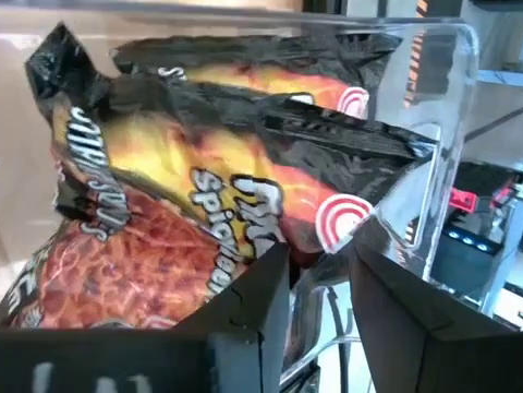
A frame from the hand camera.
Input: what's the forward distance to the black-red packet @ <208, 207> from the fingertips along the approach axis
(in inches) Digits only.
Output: 0.2
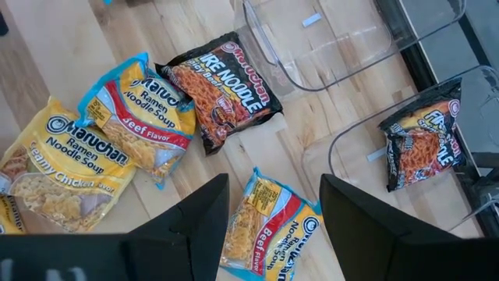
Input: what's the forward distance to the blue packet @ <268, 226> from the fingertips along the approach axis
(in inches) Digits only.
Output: 5.9
